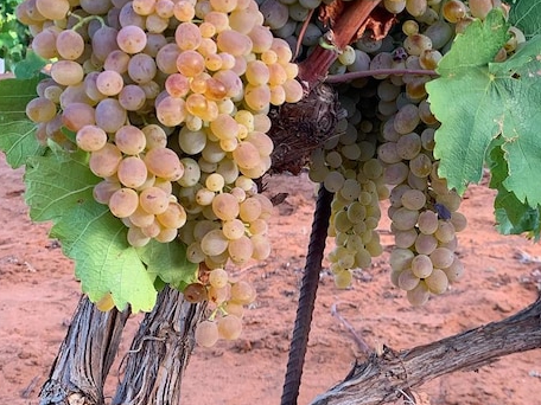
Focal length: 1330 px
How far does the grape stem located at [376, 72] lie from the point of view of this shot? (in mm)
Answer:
approximately 778 mm
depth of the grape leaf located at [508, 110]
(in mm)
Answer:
approximately 760 mm
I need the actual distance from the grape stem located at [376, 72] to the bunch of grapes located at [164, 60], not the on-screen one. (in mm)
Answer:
approximately 144 mm
